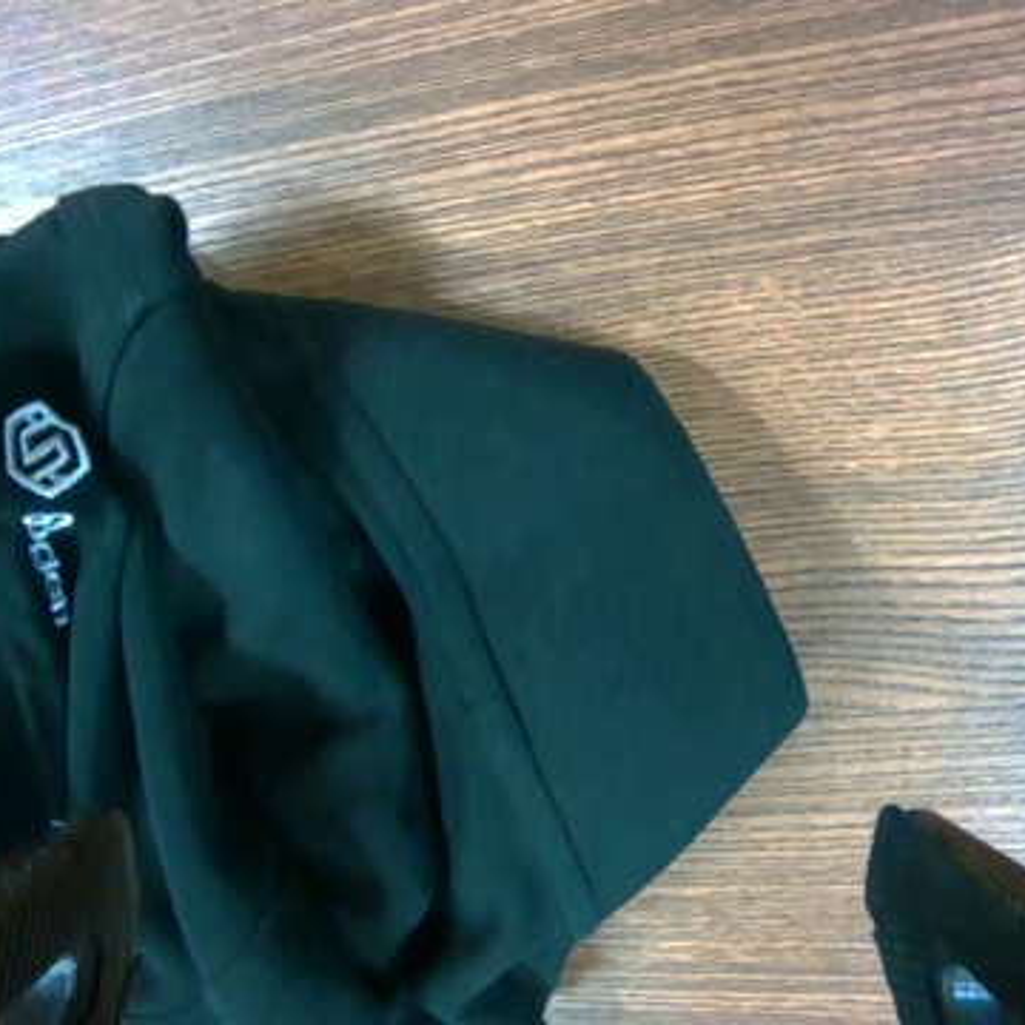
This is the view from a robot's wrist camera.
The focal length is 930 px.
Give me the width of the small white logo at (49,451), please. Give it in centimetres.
around 1.7 cm
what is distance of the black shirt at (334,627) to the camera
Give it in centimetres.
around 19.0 cm
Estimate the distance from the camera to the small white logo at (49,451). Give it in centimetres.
around 18.6 cm
